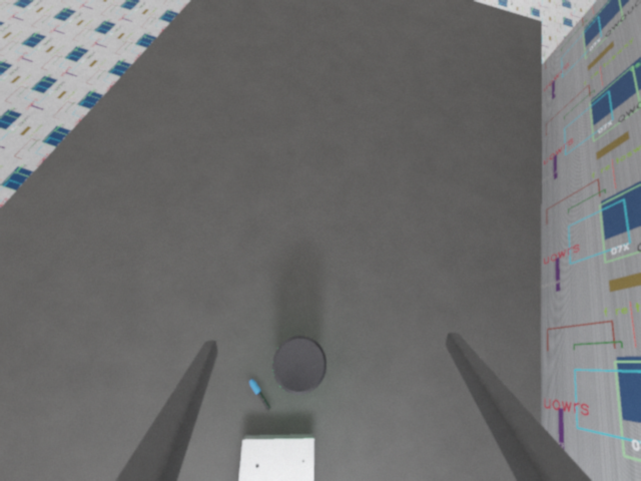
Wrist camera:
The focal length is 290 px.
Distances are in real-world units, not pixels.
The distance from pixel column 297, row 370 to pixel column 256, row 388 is 12.2 centimetres.
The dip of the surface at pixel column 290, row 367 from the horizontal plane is 0 degrees.
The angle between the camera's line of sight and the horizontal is 66 degrees.
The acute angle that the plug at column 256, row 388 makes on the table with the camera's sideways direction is 52 degrees.
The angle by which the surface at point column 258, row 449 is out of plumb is 90 degrees.
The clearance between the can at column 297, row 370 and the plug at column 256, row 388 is 3.3 centimetres.
